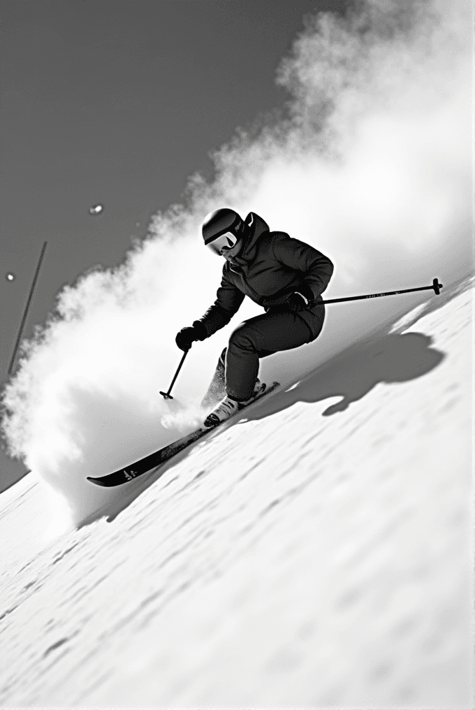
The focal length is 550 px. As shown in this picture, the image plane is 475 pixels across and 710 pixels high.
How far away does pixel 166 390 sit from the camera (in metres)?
6.71

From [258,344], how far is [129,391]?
2.27m

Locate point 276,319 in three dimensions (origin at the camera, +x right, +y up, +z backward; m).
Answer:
(0.33, 0.29, -4.56)

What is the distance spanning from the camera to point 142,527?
11.3ft

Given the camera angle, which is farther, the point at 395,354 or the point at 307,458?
the point at 395,354

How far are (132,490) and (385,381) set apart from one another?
2532 mm

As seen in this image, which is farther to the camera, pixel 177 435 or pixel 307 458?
pixel 177 435

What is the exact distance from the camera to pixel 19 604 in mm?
3609

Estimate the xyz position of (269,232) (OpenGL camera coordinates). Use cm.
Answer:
(28, 106, -477)

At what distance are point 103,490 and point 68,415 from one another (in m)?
1.02

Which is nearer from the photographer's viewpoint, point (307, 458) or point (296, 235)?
point (307, 458)

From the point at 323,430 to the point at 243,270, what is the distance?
215 centimetres

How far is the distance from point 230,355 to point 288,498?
228 cm

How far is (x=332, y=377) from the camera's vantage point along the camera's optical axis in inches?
167

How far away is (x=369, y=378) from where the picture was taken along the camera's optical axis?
3518 mm

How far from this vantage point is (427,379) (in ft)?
9.28

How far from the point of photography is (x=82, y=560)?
11.9 feet

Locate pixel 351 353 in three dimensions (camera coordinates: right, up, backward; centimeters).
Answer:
(99, 2, -482)

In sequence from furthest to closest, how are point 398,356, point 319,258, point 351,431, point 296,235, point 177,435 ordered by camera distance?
point 296,235
point 177,435
point 319,258
point 398,356
point 351,431

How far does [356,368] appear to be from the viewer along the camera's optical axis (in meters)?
3.99

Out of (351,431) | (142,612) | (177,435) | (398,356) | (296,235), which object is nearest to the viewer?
(142,612)

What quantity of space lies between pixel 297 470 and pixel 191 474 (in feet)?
4.45

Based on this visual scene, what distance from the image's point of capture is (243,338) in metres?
4.57
